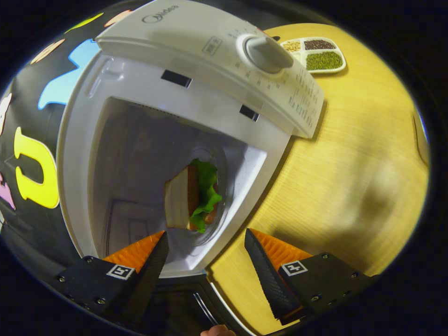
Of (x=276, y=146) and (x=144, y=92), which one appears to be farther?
(x=276, y=146)

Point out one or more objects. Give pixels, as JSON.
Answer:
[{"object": "microwave", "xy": [203, 51]}, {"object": "table", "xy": [351, 154]}, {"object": "control knob", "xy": [266, 51]}, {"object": "sandwich", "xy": [191, 195]}]

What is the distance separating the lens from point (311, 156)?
17.7cm

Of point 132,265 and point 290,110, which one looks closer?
point 132,265

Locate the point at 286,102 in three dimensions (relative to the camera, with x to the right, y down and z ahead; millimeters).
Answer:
(59, -67, 115)

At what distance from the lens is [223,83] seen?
95 millimetres

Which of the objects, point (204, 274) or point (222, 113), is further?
point (204, 274)

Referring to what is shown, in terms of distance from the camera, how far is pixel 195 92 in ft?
0.32

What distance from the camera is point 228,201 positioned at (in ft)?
0.70

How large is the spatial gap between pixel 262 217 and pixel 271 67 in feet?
0.73

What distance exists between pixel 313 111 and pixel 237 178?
0.14 meters

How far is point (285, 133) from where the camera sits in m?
0.17

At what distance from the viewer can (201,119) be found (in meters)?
0.11

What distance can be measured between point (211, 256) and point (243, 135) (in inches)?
9.41

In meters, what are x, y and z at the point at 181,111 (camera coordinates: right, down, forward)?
(-0.031, -0.048, 0.100)

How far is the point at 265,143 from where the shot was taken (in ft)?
0.54

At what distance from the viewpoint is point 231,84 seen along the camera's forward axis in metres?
0.10

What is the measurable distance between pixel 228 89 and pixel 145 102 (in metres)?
0.06
